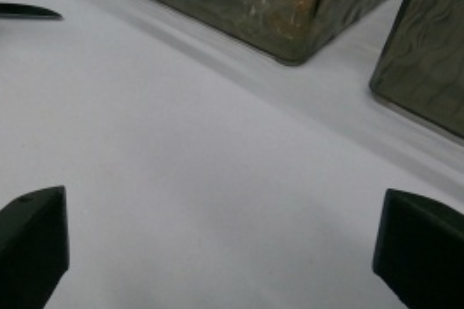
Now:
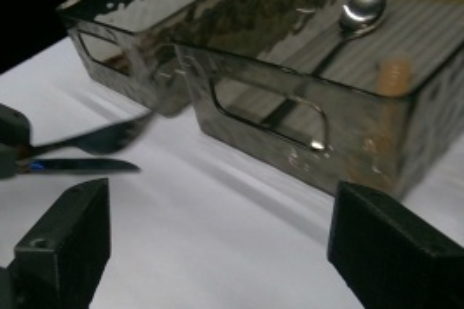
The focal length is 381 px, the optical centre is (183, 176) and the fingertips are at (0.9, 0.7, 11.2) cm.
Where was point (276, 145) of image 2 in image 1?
[207, 0]
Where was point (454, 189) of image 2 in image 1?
[358, 51]
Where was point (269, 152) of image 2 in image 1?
[197, 8]
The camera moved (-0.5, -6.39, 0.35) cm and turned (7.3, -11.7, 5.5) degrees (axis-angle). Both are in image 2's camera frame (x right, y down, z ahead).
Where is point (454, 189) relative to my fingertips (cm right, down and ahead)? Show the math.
Same point in image 1: (358, 51)
Lens distortion: small
With the camera's turn undone = (358, 51) rotated by (-7.3, 11.7, -5.5) degrees = (442, 70)
Shift in y = 70 - 189 = -119 px
Pixels from centre = 70 - 176 = -106 px
Depth = (focal length * move down - pixels from centre * move ahead) / shift = (381 * (-6.39) - (-106) * 0.35) / (-119) = (-2434.59 - (-37.1)) / (-119) = -2397.49 / (-119) = 20.1 cm
Right of the camera: about 14.5 cm
Down from the camera: about 0.7 cm
From the fingertips = (right, down, depth) - fingertips = (14.5, 0.7, 20.1) - (0.9, 0.7, 11.2) = (13.6, 0.0, 8.9) cm
If I closed now, would that point be between the fingertips? no
